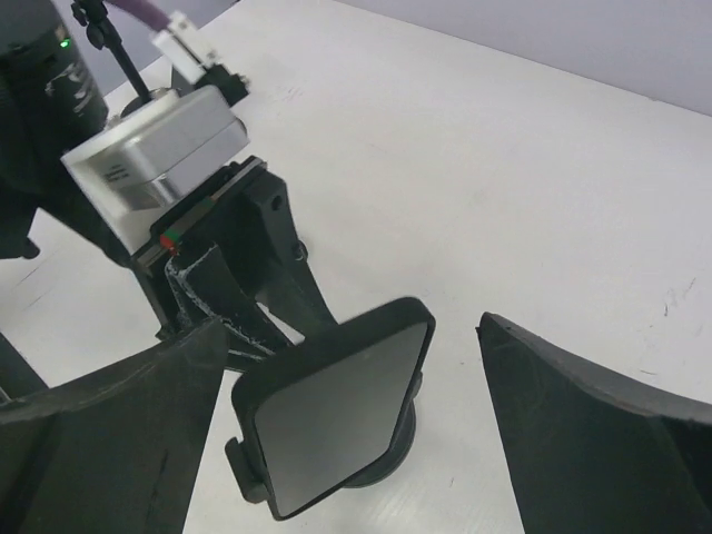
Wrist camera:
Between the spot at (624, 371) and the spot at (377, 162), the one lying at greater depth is the spot at (377, 162).
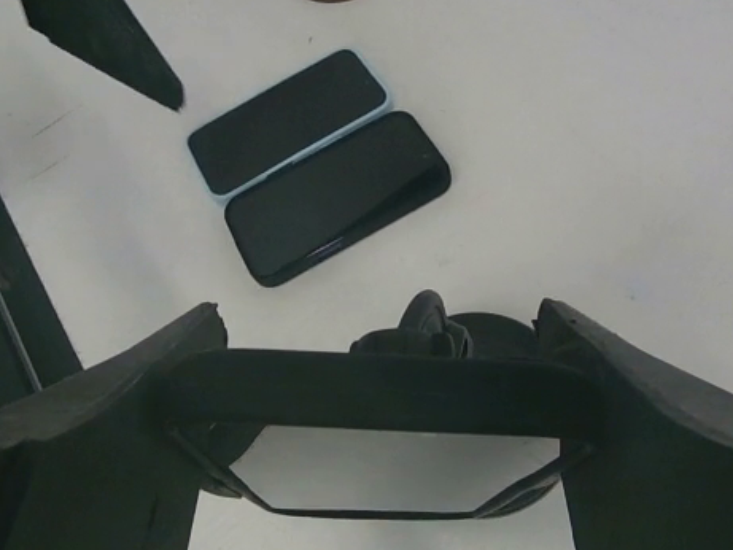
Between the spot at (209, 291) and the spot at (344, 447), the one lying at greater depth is the spot at (209, 291).
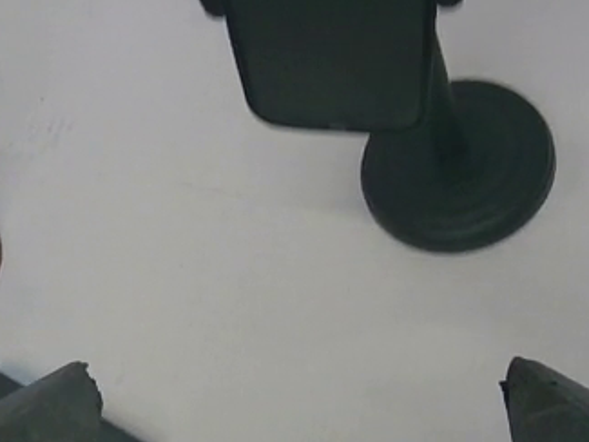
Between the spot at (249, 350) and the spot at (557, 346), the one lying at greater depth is the spot at (249, 350).
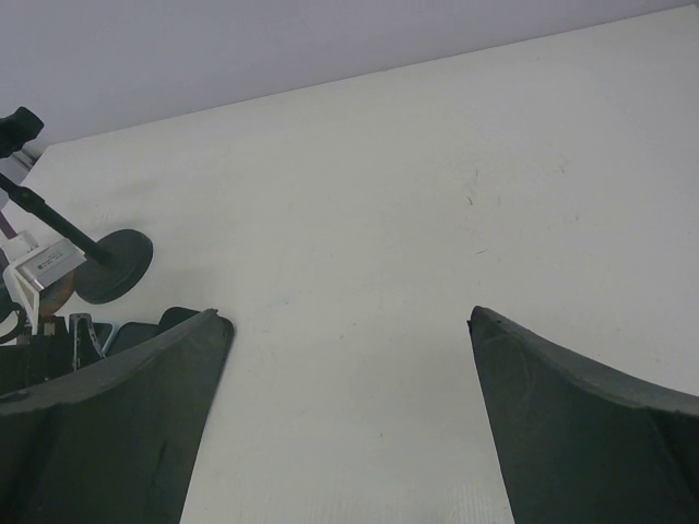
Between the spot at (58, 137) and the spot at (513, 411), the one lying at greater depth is the spot at (58, 137).
